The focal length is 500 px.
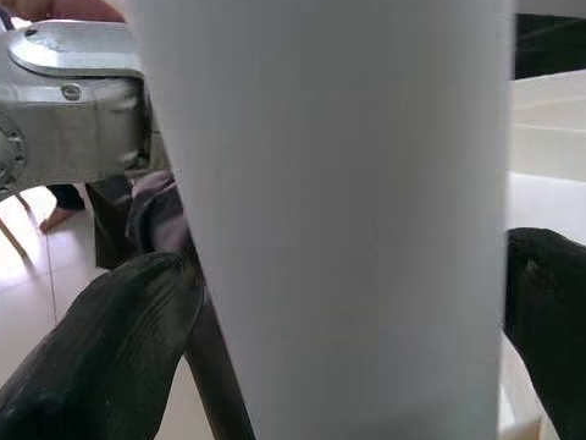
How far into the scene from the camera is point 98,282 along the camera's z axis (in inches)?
3.18

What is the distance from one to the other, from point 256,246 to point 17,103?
0.508 ft

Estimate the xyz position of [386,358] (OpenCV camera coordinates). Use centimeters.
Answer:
(1.4, 2.1, 7.5)

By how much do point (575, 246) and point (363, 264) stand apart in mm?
38

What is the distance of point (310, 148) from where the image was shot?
6.1 centimetres

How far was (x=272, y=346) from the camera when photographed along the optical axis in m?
0.076

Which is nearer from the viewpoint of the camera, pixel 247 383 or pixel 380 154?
pixel 380 154

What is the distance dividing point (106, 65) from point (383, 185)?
16.5 cm

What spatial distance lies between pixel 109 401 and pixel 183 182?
3.1 centimetres

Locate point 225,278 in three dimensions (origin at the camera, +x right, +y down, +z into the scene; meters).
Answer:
(-0.010, 0.009, 0.073)

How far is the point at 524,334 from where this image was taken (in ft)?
0.268

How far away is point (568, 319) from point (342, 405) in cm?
3.6

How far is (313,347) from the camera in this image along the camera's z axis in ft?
0.240

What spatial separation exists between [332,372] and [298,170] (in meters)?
0.032

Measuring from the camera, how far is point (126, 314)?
72 mm

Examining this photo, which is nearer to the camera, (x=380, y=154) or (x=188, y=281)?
(x=380, y=154)

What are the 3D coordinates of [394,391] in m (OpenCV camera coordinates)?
(0.016, 0.027, 0.078)

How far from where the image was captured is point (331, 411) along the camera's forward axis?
0.078 m

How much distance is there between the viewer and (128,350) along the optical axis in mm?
69

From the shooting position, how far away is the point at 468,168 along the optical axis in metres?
0.067
